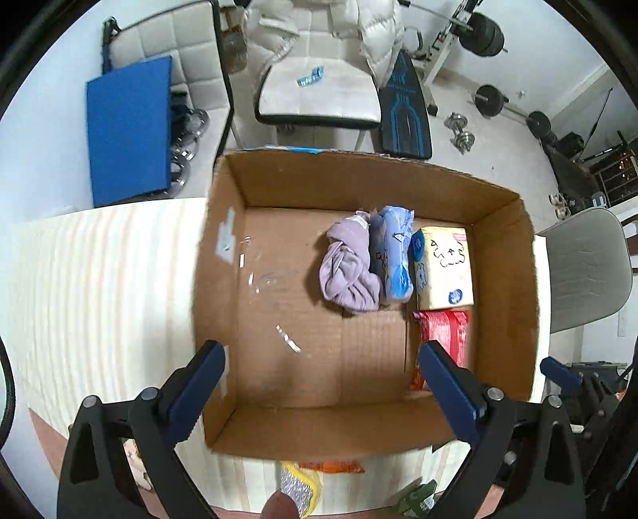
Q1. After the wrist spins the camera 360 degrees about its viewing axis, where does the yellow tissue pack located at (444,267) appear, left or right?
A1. right

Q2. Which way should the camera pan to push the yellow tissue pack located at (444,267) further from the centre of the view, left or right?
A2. left

